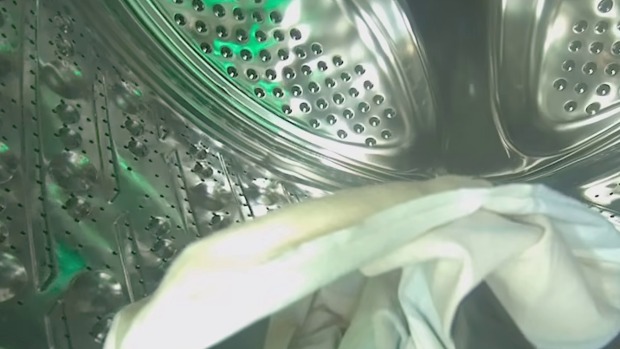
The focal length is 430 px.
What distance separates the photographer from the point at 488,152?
0.304 m

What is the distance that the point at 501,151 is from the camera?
30.0 centimetres

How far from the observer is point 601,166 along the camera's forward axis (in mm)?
273

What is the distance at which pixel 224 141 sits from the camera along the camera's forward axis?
327 millimetres

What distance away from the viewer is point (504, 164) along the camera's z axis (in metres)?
0.303

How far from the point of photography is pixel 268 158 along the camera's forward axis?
33.4cm

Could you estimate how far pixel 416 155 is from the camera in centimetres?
32.6

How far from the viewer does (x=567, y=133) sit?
27.9 centimetres

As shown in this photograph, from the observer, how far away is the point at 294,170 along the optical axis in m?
0.339
